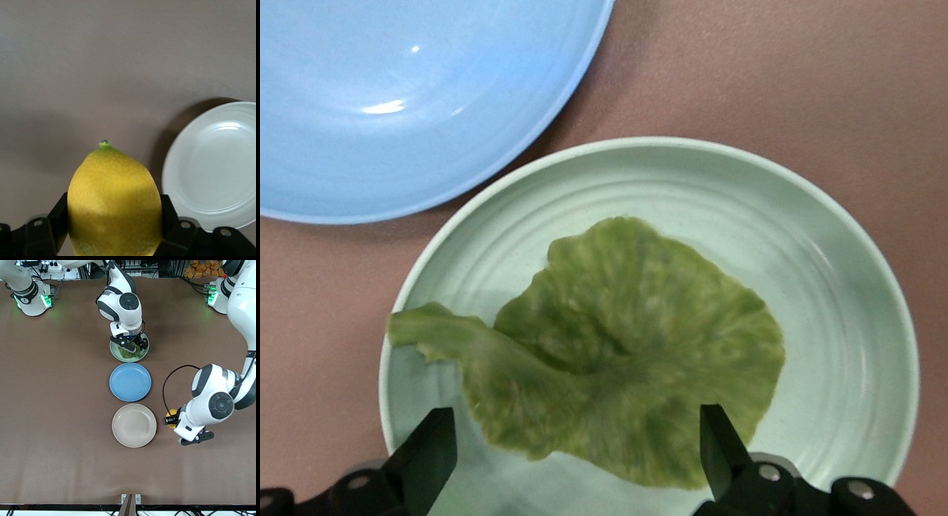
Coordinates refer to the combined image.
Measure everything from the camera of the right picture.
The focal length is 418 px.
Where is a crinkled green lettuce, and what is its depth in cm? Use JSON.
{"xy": [625, 348], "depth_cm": 16.4}
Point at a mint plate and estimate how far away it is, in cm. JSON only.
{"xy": [841, 269], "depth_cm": 15.2}
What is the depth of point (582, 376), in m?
0.156
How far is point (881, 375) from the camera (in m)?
0.158
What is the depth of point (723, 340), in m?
0.160
